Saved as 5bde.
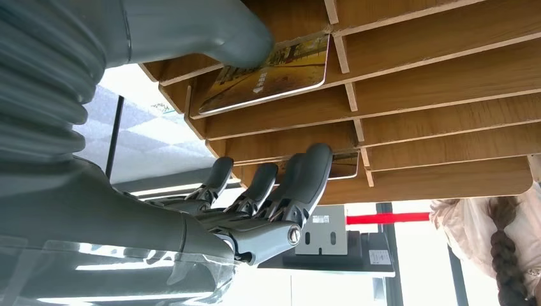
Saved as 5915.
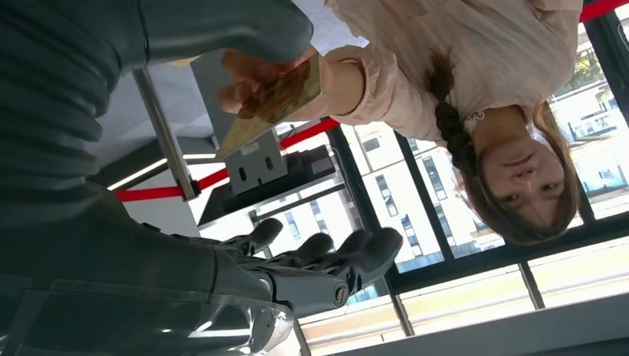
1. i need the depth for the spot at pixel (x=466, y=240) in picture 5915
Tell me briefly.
322.7 cm or so.
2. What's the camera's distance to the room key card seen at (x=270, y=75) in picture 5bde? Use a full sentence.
The room key card seen at (x=270, y=75) in picture 5bde sits about 11.6 cm away.
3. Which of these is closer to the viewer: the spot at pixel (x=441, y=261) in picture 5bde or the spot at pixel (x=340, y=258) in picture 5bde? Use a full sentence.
The spot at pixel (x=340, y=258) in picture 5bde is nearer the lens.
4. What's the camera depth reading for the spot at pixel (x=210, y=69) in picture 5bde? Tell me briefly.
14.1 cm from the camera.
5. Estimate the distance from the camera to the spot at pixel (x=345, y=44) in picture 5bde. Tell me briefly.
The depth is 12.9 cm.
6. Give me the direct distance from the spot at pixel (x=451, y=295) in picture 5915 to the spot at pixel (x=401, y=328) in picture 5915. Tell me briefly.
I'd say 63.1 cm.
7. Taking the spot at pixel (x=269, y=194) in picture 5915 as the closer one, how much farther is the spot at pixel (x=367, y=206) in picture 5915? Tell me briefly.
Roughly 232.6 cm.
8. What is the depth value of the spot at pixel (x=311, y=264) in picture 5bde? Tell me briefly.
104.7 cm from the camera.
